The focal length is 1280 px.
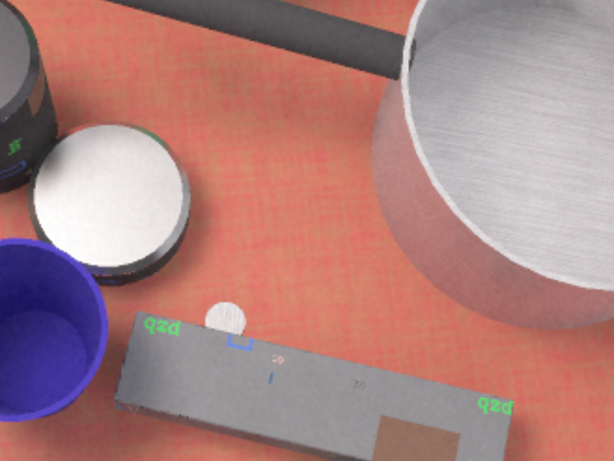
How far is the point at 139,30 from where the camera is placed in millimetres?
727

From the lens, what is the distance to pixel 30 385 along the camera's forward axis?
66.5 centimetres

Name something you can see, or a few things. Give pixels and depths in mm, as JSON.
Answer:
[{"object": "pot", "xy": [549, 105], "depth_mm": 737}]

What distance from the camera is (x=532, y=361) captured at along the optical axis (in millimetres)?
701

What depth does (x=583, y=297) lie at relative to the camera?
616mm

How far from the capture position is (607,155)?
732mm

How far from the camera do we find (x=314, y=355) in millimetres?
652

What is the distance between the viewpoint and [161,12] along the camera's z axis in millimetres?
595
